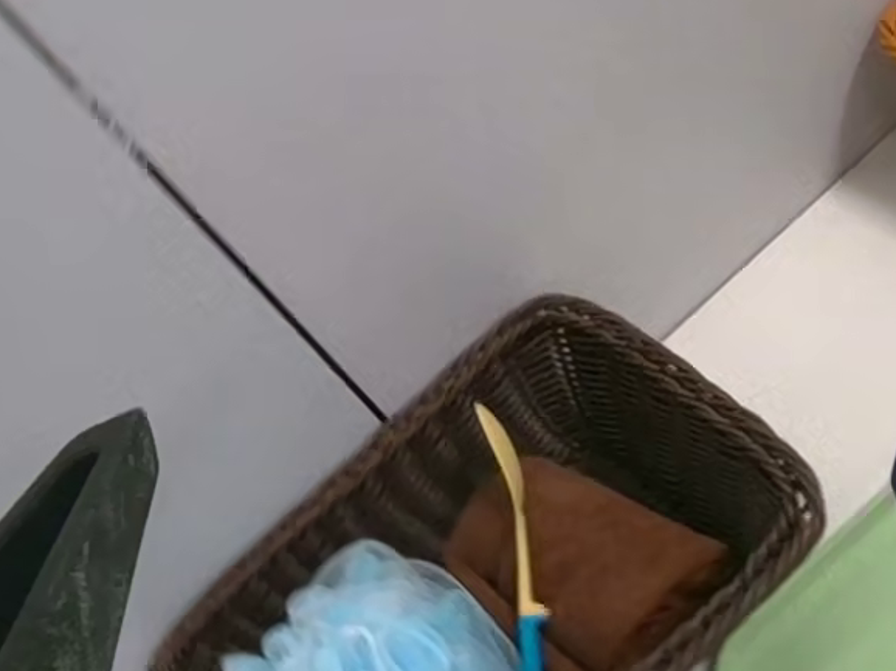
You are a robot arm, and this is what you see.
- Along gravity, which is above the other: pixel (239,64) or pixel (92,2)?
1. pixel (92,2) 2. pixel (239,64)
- 1
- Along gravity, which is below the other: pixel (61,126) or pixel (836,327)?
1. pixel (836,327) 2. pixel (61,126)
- 1
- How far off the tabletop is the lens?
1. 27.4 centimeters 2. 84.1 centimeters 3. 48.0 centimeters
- 3
